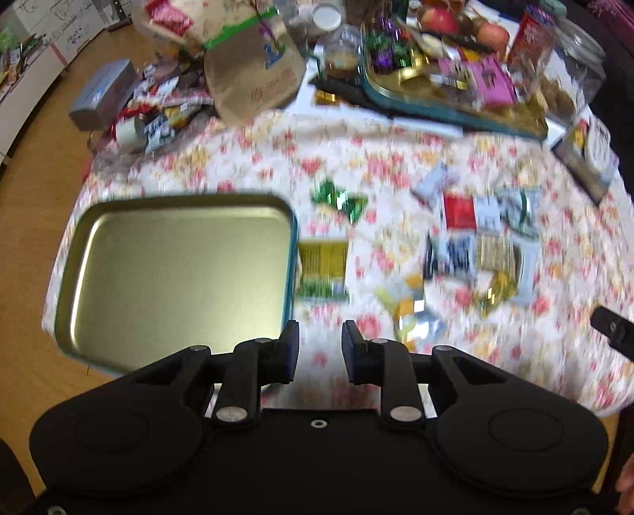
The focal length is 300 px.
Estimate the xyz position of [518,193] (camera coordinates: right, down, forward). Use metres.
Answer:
(0.241, -0.079, 0.295)

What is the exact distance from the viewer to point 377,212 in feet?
1.06

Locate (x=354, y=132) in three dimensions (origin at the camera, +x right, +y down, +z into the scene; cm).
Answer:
(4.3, -15.9, 34.9)

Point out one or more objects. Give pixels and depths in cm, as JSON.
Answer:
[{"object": "empty gold tray", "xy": [178, 273], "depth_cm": 30.8}, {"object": "yellow-green packet", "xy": [323, 269], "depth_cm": 29.3}]

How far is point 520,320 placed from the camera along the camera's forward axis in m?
0.28

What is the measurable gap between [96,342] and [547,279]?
1.862ft

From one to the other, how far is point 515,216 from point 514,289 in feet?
0.30

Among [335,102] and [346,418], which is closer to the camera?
[346,418]

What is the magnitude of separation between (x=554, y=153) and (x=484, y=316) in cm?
31.4

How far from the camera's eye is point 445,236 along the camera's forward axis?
0.31m

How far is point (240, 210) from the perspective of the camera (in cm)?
32.9

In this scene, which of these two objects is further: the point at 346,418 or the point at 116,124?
the point at 116,124

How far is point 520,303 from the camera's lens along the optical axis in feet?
0.92

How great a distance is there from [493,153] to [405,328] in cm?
26.5

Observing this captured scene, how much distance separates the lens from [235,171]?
1.148ft

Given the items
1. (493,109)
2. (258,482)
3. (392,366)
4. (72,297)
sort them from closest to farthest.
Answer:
1. (258,482)
2. (392,366)
3. (72,297)
4. (493,109)

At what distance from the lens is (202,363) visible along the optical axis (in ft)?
0.28

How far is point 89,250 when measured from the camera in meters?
0.32
